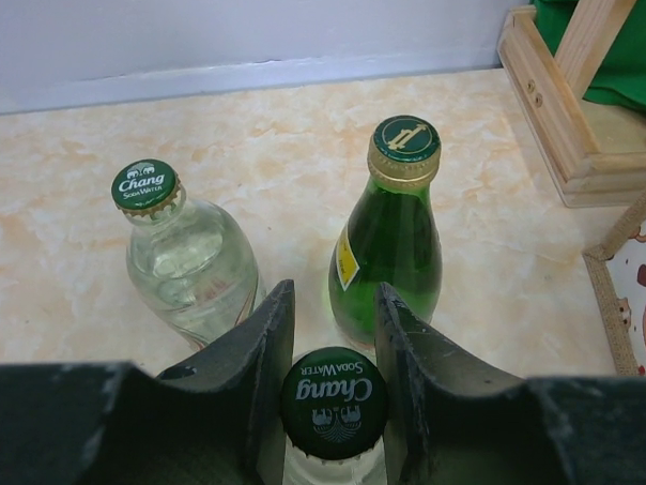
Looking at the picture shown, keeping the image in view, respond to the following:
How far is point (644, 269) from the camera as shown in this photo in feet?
0.899

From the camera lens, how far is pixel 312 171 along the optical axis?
395 mm

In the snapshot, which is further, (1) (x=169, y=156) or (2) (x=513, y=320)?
(1) (x=169, y=156)

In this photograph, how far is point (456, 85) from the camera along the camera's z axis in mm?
452

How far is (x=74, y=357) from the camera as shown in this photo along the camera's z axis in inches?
12.21

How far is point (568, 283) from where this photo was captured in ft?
1.053

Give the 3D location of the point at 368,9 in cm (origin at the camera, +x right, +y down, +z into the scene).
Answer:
(4.9, -24.9, 44.0)

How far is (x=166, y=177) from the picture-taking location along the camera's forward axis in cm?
17.6

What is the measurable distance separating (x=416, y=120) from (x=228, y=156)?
0.284m

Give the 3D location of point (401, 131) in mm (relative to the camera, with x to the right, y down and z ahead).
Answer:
(30, -42, 157)

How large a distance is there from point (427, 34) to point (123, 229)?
0.383 m

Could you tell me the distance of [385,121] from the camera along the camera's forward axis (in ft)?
0.528

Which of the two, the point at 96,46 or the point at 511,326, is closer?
the point at 511,326

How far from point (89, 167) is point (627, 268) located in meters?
0.474

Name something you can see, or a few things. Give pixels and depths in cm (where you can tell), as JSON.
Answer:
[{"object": "clear Chang soda bottle", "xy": [334, 403]}, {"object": "bag", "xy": [631, 292], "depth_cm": 28.8}, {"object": "green bottle", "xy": [390, 239], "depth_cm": 18.9}]

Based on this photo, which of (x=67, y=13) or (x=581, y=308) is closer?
(x=581, y=308)

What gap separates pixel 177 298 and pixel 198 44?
353 mm

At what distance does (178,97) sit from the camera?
0.476m
